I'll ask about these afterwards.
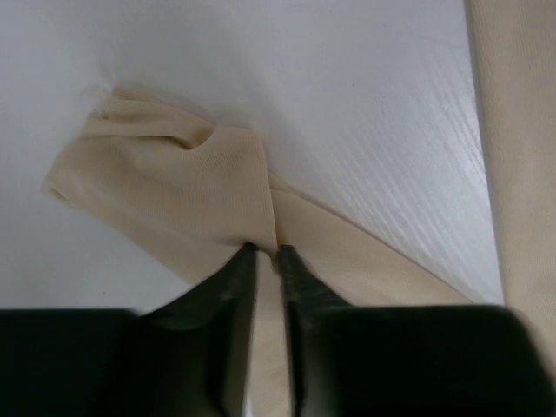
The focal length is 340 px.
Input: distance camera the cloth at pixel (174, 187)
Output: 16.5 centimetres
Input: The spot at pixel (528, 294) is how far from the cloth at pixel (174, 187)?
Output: 17.6 centimetres
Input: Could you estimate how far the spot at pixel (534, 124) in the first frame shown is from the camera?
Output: 13.7 centimetres
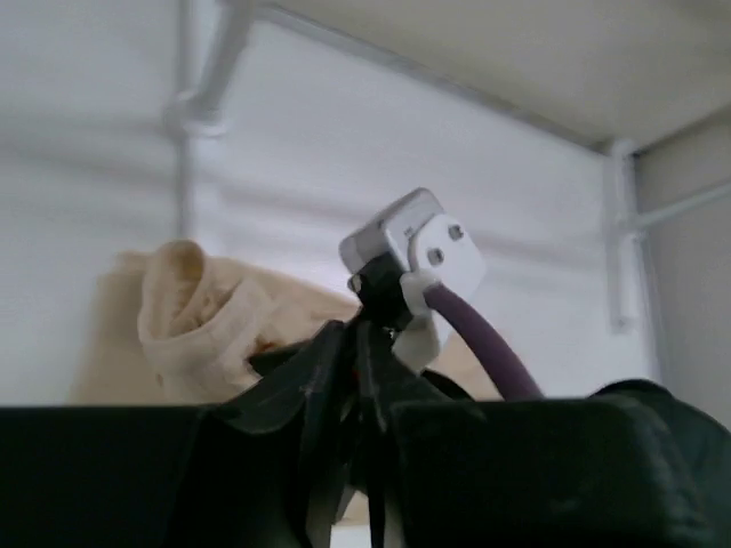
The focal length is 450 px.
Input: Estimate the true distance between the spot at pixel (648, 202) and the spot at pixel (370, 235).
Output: 94.2 centimetres
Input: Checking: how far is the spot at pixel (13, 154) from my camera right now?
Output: 38.8 centimetres
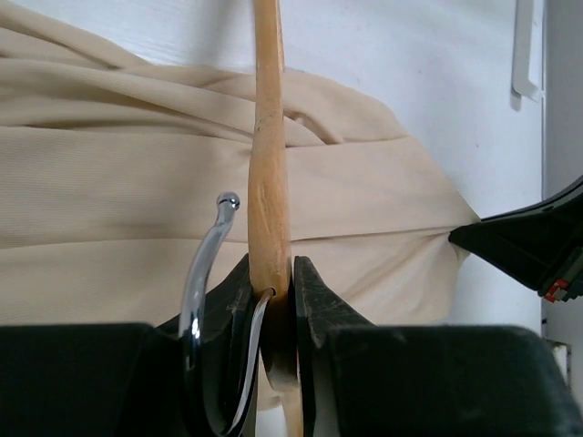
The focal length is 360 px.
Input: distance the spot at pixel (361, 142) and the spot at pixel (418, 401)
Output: 28.0 centimetres
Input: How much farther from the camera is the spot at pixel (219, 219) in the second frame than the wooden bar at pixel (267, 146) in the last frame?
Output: 31.9 centimetres
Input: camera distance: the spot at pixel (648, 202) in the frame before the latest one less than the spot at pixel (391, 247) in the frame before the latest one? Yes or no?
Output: no
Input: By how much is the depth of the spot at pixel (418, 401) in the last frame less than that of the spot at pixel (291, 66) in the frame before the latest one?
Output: 51.9 centimetres
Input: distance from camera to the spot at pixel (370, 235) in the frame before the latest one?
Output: 14.9 centimetres
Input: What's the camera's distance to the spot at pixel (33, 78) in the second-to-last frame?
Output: 40.9 centimetres
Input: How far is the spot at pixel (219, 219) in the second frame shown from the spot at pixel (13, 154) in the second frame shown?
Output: 18.0 centimetres
